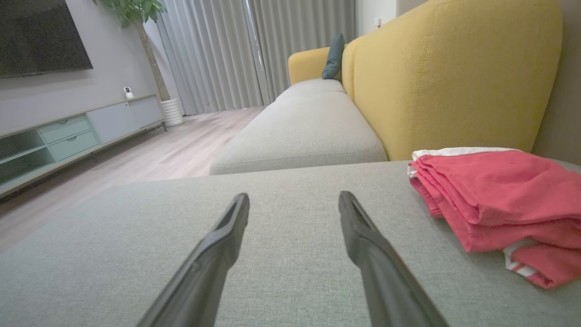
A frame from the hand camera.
How far off is the low TV cabinet @ column 68, row 131 from whoever took this picture? [cm] Just the number. 186.2
Estimate how far from the lens the point at column 519, row 159 is. [cm] Just the number. 26.1
what is distance of the point at column 233, row 306 to the camera
[cm] Just the number. 21.5
In the actual world, the point at column 233, row 306 is how far from the point at column 471, row 215? [cm] Just the number. 24.6
If I'm looking through this camera, how far away is the point at column 53, row 121? [cm] Just the number. 173.9
depth check: the point at column 51, row 296 beyond the point at column 524, row 236? Yes or no? yes
Find the depth of the point at column 471, row 215. [cm] Just the number. 21.1
